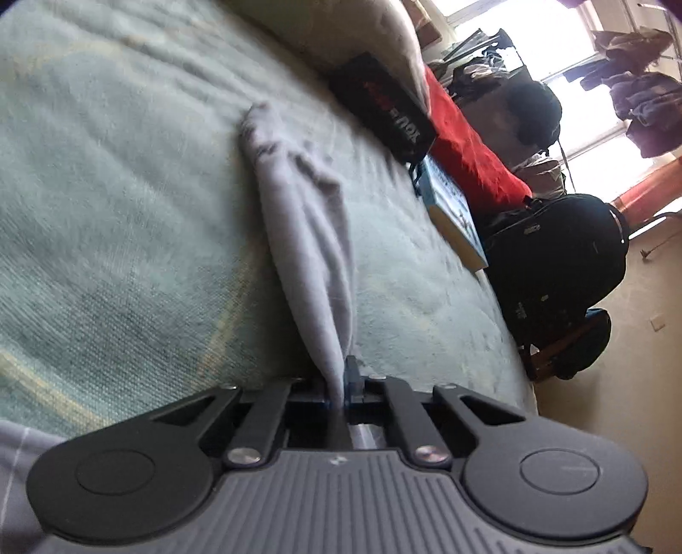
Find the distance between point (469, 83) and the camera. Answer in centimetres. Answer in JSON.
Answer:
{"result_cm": 134.6}
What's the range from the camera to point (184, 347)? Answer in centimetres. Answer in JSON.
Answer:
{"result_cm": 9.9}
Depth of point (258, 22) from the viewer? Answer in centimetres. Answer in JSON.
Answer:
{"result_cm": 31.5}
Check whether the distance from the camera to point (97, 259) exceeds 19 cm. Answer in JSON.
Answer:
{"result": false}
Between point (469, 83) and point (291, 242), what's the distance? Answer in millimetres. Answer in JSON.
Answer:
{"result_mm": 1777}
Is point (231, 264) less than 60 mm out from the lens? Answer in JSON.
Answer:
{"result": false}
